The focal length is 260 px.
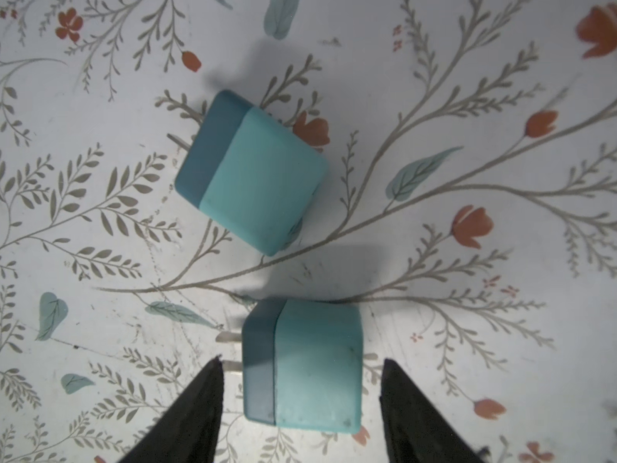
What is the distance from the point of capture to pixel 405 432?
0.257ft

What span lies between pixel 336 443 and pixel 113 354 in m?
0.13

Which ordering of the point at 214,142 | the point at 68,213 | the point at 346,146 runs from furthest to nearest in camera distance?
the point at 68,213 > the point at 346,146 > the point at 214,142

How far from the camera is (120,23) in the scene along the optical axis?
11.6 centimetres

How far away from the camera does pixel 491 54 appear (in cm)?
9.7

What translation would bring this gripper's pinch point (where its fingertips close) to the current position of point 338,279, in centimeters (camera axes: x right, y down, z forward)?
(1.7, -2.8, 2.2)

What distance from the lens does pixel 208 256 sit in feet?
0.41

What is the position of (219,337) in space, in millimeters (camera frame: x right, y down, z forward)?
(-45, 50, 130)

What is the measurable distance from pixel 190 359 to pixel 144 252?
57 mm

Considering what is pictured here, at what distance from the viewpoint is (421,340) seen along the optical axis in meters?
0.12

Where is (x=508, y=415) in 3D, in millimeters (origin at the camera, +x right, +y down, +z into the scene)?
(85, 73, 114)

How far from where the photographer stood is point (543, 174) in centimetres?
10.0

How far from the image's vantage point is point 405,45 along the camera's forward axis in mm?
100

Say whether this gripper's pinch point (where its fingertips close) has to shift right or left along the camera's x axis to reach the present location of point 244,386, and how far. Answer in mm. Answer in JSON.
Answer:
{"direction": "left", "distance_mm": 22}

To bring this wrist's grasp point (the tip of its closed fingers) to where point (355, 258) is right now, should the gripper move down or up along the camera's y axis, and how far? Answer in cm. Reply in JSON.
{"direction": "up", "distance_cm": 3.7}

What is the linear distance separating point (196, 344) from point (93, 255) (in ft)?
0.23

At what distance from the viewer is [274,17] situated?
4.16 inches

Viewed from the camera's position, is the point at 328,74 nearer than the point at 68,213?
Yes

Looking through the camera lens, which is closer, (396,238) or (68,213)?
(396,238)

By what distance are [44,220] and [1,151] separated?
0.04 meters

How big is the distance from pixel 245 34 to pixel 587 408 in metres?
0.20

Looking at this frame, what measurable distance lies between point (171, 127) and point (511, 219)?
0.15 m

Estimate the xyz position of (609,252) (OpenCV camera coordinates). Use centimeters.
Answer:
(11.2, 0.7, 10.0)

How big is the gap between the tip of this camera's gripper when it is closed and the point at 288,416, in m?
0.02

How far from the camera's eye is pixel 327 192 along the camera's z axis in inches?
4.43

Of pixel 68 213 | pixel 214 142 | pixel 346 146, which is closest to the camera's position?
pixel 214 142
